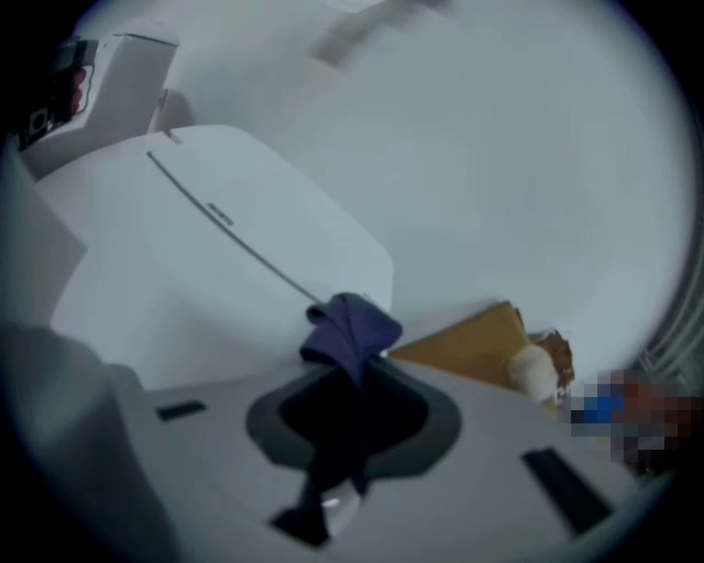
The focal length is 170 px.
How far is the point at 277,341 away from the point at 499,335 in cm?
50.6

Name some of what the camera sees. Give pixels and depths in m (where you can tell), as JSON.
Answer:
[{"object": "dark blue cloth", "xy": [353, 327], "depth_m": 0.110}, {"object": "toilet lid", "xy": [164, 254]}, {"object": "cardboard box", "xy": [468, 346], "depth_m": 0.400}, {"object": "white wall", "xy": [494, 165]}]

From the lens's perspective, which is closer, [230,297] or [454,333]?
[230,297]

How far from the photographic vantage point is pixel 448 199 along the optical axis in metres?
0.32

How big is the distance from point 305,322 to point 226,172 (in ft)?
0.63

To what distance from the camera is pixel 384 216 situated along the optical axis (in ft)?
1.25

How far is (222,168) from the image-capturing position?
0.465 ft

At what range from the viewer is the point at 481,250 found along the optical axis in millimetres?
360

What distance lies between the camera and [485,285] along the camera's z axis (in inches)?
15.97

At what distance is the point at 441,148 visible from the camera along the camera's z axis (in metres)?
0.27

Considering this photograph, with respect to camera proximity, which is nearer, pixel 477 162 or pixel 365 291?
pixel 365 291

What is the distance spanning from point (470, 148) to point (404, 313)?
0.48m

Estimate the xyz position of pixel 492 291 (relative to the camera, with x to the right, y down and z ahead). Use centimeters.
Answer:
(40.9, 4.1, 41.0)

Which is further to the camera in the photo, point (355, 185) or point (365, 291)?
point (355, 185)

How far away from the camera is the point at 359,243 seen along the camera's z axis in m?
0.25

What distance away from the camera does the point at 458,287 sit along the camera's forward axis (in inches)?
17.01

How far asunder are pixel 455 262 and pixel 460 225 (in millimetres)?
98

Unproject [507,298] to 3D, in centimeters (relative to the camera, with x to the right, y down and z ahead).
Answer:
(47.5, 6.3, 40.5)
